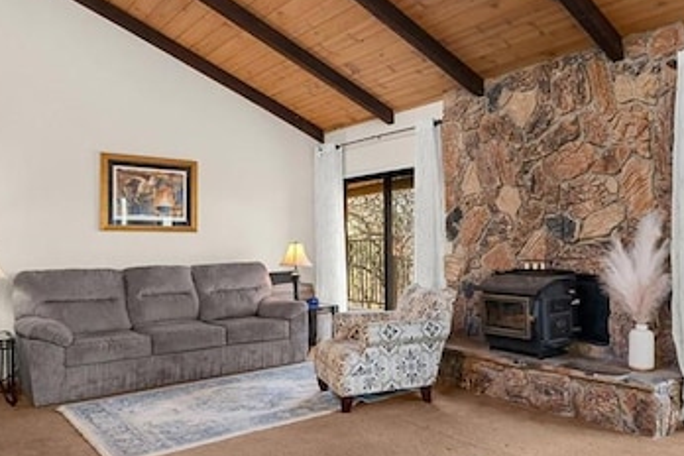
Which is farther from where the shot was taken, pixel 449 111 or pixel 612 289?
pixel 449 111

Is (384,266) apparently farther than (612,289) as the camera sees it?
Yes

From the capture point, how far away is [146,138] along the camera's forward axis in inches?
228

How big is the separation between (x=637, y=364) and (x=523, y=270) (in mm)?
1130

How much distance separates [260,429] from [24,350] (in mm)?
2062

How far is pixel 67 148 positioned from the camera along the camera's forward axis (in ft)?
17.8

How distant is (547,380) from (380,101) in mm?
3152

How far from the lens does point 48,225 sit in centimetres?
533

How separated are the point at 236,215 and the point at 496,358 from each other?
3.38m

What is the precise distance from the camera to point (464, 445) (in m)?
3.23

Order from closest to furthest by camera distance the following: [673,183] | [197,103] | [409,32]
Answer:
[673,183], [409,32], [197,103]

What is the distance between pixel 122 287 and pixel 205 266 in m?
0.79

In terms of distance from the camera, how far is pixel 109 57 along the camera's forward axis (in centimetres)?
561

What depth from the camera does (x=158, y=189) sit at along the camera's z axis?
19.2ft

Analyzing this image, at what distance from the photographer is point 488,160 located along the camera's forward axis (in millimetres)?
4775

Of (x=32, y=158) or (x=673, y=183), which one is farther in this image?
(x=32, y=158)

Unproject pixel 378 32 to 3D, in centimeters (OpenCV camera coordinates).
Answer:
(31, -158, 466)

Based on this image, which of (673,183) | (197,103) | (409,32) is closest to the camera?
(673,183)

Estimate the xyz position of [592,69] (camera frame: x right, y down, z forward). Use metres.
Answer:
(1.80, -1.13, 3.98)

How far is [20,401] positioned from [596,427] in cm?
410

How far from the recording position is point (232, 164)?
630 cm

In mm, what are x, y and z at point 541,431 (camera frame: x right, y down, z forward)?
(1215, 1232, 3383)

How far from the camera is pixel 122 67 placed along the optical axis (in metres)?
5.67
